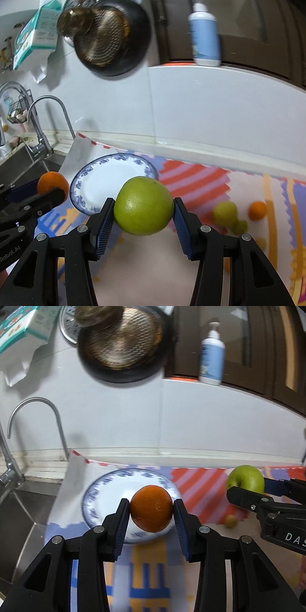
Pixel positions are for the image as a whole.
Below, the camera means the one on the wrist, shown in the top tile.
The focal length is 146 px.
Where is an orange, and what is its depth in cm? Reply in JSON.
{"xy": [52, 185], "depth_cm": 14.0}
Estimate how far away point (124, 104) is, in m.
0.367
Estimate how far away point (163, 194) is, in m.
0.097
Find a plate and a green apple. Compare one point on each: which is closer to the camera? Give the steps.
Plate: at (104, 181), depth ≈ 35.9 cm
Green apple: at (143, 206), depth ≈ 9.0 cm
Depths: 9.0 < 35.9
Closer to the camera: green apple
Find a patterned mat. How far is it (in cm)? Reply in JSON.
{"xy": [200, 181], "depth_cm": 32.0}
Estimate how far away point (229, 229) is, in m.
0.212
